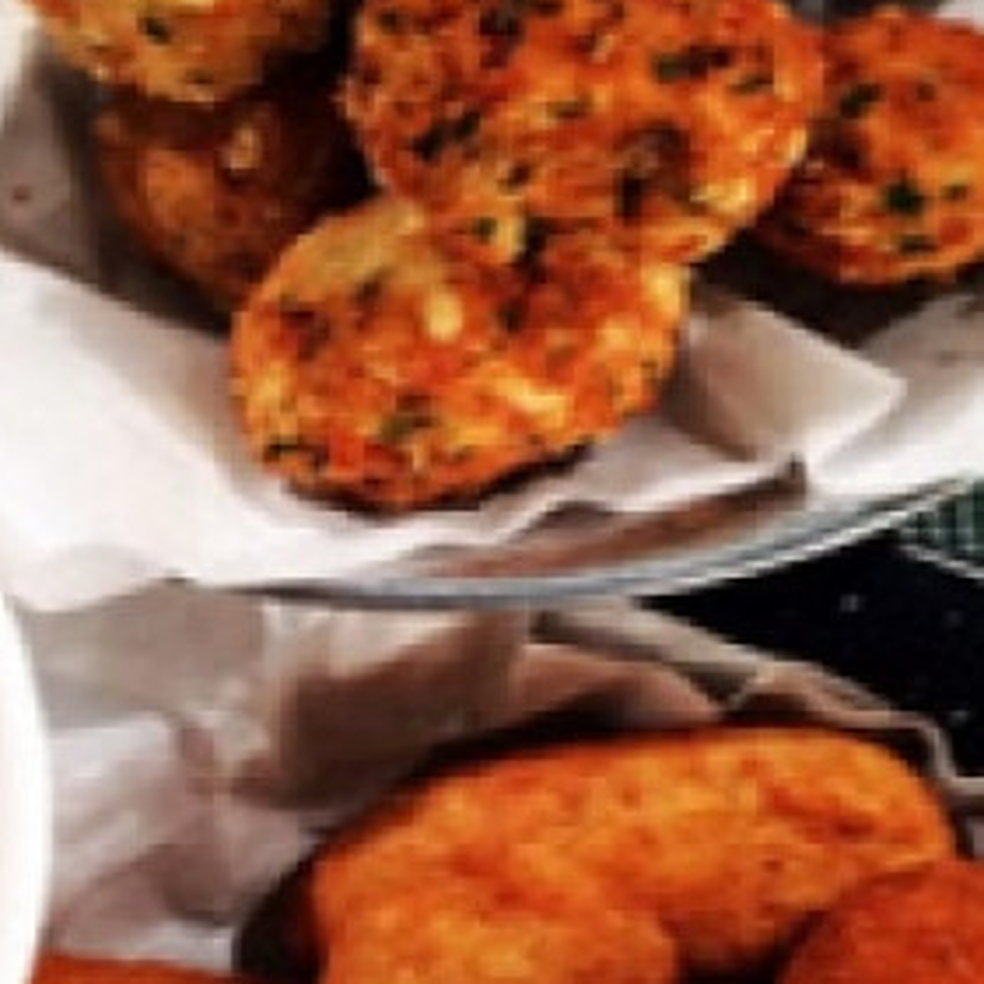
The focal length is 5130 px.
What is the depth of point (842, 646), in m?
0.802
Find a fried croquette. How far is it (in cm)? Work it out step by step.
Pixel: (656, 831)
Edges: (320, 852), (950, 824)
Size in the image = sqrt((950 - 320)^2 + (852 - 824)^2) = 631 px
Actual size ≈ 9.4 cm
Distance = focal length * actual size / size in the image = 5130 * 9.4 / 631 = 76.4 cm
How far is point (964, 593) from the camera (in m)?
0.800
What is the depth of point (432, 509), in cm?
72.3
